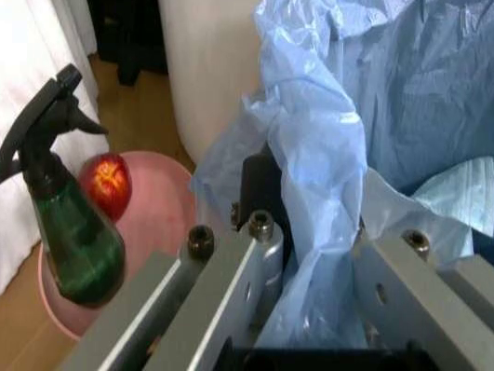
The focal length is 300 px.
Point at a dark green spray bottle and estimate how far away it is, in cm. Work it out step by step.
Pixel: (84, 247)
Opposite edges: (19, 113), (124, 256)
Size in pixels = √((124 − 19)² + (256 − 113)²) = 177 px
True size ≈ 18.9 cm
Depth = focal length × true size / size in pixels = 300 × 18.9 / 177 = 32.0 cm
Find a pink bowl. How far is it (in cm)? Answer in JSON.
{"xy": [156, 221], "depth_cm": 43.8}
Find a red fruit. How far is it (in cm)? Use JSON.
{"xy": [104, 177], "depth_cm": 38.3}
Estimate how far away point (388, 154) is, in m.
0.207
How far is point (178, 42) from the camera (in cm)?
37.0
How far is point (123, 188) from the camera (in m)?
0.402
